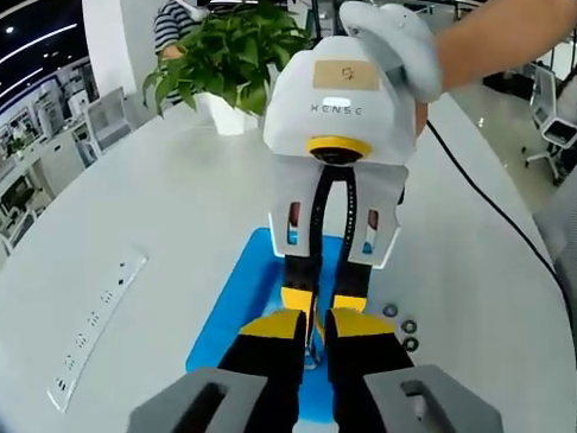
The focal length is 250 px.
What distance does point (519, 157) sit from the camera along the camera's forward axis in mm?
1584

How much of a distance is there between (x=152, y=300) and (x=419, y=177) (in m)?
0.437

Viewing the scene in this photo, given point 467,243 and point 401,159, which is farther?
point 467,243

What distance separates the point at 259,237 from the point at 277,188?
114 millimetres

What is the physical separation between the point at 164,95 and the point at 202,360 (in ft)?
1.528

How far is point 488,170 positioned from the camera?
0.355m

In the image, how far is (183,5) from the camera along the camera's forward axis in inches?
34.26

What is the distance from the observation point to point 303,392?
0.584ft

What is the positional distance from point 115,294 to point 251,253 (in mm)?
221

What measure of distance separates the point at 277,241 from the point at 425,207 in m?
0.261

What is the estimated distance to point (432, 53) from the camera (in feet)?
0.241

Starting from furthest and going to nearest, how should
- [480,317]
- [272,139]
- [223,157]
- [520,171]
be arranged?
1. [520,171]
2. [223,157]
3. [480,317]
4. [272,139]

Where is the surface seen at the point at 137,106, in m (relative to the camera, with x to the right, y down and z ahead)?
(-1.708, -1.158, 2.199)

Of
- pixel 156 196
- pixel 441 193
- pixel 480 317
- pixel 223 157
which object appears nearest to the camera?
pixel 480 317

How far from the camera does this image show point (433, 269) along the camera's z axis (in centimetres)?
24.5

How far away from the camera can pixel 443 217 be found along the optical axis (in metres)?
0.299

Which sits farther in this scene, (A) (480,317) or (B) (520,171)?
(B) (520,171)

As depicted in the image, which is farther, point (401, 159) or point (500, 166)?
point (500, 166)

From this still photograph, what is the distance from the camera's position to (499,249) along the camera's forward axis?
0.237 metres

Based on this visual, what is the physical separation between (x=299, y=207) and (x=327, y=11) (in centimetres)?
623.7

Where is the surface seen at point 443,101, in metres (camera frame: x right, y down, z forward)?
(0.509, -0.377, 0.649)

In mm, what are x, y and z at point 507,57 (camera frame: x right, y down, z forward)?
(180, -130, 114)

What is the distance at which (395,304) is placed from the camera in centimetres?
22.8
